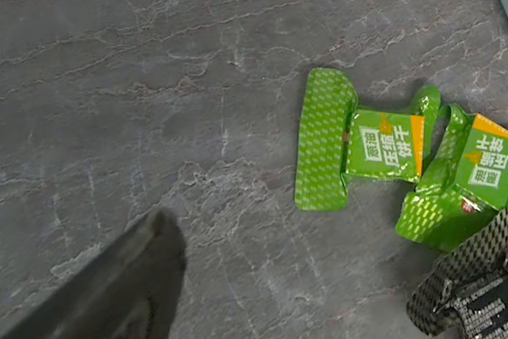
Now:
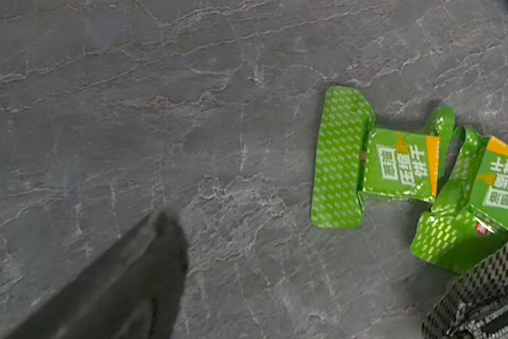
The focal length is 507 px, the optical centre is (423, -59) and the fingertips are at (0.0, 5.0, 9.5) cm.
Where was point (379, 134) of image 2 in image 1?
[362, 115]
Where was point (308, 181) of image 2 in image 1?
[291, 164]
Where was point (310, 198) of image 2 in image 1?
[293, 181]
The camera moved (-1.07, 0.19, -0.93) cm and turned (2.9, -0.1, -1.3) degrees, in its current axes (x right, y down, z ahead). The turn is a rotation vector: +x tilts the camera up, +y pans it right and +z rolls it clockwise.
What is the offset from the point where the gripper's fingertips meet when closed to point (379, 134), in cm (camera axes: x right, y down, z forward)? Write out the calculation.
In image 1: (362, 115)
Lens distortion: small
Corrected for the turn = (362, 115) rotated by (-2.9, 0.1, 1.3) degrees = (357, 143)
Shift in x = 357 - 379 = -22 px
Pixels from centre = 357 - 423 = -66 px
Depth = (focal length · move right - pixels from centre · move ahead) / shift = (507 · (-1.07) - (-66) · (-0.93)) / (-22) = (-542.49 - 61.38) / (-22) = -603.87 / (-22) = 27.4 cm
Right of the camera ≈ -2.4 cm
Down from the camera ≈ 9.8 cm
From the fingertips = (right, down, depth) - fingertips = (-2.4, 9.8, 27.4) - (0.0, 5.0, 9.5) = (-2.4, 4.8, 17.9) cm
Between the fingers? no
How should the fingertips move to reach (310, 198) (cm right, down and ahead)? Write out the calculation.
In image 1: (293, 181)
Lens distortion: small
Corrected for the turn = (293, 181) rotated by (-2.9, 0.1, 1.3) degrees = (285, 210)
Shift in x = 285 - 310 = -25 px
Pixels from centre = 285 - 423 = -138 px
Depth = (focal length · move right - pixels from centre · move ahead) / shift = (507 · (-1.07) - (-138) · (-0.93)) / (-25) = (-542.49 - 128.34) / (-25) = -670.83 / (-25) = 26.8 cm
Right of the camera ≈ -6.0 cm
Down from the camera ≈ 12.7 cm
From the fingertips = (right, down, depth) - fingertips = (-6.0, 12.7, 26.8) - (0.0, 5.0, 9.5) = (-6.0, 7.7, 17.3) cm
Between the fingers? no
